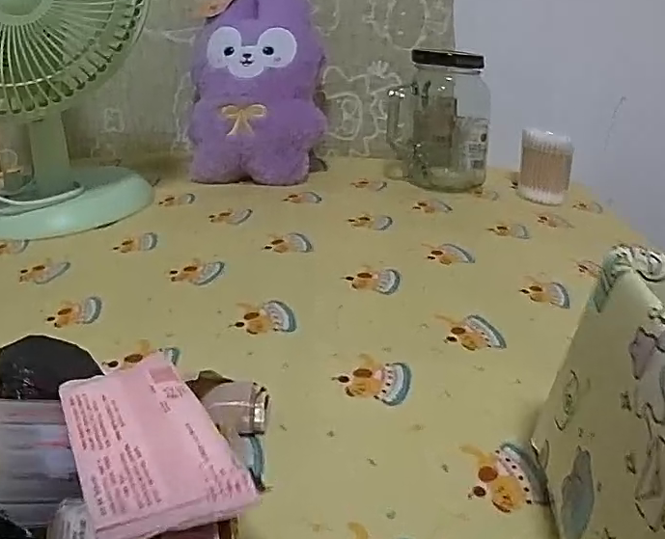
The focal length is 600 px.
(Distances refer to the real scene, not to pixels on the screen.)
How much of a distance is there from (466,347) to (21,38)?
1.192 feet

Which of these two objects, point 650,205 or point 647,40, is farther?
point 650,205

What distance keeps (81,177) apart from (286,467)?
0.441 metres

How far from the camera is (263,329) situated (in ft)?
1.066

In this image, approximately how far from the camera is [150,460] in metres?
0.138

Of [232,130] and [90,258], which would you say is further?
[232,130]

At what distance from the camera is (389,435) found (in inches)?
9.68

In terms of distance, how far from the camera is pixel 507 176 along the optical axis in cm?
68.1

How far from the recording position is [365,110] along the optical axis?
0.680 metres

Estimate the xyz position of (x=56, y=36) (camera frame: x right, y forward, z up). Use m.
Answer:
(-0.192, 0.389, 0.186)

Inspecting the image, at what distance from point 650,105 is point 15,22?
2.283ft

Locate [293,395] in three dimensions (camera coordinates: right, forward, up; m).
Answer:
(-0.017, 0.269, -0.058)

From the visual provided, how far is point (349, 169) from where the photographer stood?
652mm

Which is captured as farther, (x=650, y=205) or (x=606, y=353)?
(x=650, y=205)

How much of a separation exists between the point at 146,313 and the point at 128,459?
0.688ft

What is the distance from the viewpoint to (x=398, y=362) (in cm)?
30.0

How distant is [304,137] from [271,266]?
22.1cm

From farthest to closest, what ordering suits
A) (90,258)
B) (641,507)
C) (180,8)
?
1. (180,8)
2. (90,258)
3. (641,507)

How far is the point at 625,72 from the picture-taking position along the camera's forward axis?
0.656 m

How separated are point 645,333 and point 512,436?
0.117m

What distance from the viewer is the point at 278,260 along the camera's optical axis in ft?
1.353

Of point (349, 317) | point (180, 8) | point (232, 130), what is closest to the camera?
point (349, 317)

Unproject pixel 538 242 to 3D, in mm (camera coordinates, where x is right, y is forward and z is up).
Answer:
(171, 477, 28)
